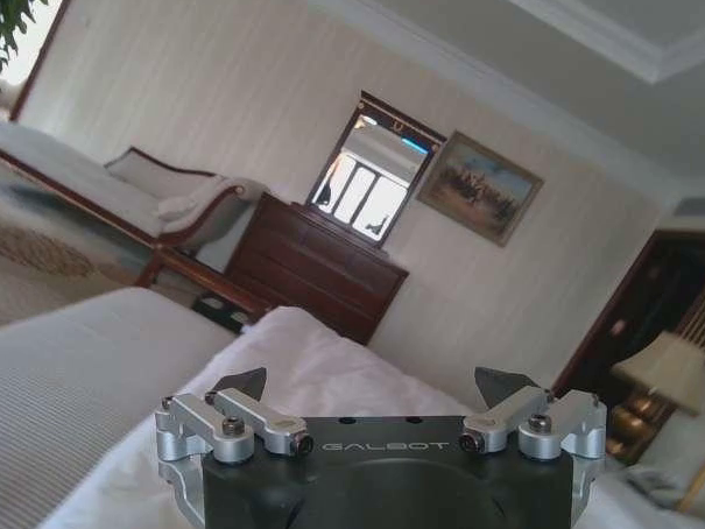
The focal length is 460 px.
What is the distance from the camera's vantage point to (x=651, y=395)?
2446 millimetres

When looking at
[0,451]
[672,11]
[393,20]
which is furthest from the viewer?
[393,20]

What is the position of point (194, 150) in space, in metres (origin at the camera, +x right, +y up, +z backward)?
(-1.249, 0.895, -3.613)

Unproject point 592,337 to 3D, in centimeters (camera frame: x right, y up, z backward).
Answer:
(187.5, -57.0, -358.4)

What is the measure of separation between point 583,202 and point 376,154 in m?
1.658

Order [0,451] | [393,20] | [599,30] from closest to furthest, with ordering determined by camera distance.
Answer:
[0,451]
[599,30]
[393,20]

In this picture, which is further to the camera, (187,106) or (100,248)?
(187,106)

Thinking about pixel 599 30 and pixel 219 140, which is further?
pixel 219 140

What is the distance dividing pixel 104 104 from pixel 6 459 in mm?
3550

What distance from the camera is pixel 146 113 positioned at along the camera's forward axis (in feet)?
11.759

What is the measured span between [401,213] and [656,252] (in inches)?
76.84

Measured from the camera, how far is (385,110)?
3.477 m

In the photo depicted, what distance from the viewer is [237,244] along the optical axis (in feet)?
10.732

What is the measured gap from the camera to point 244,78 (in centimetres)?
355.2

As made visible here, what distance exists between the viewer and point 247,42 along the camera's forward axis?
352.4 cm

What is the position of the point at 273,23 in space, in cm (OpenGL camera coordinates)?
(-60.5, 183.6, -350.8)

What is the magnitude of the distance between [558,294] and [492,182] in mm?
1045

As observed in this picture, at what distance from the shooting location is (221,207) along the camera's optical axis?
9.946 feet

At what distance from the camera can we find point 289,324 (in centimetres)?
149.2

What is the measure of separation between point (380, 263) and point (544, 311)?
1481 millimetres

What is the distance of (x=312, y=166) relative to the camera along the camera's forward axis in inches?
142.28

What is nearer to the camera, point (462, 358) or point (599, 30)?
point (599, 30)

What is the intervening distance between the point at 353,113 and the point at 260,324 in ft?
8.426
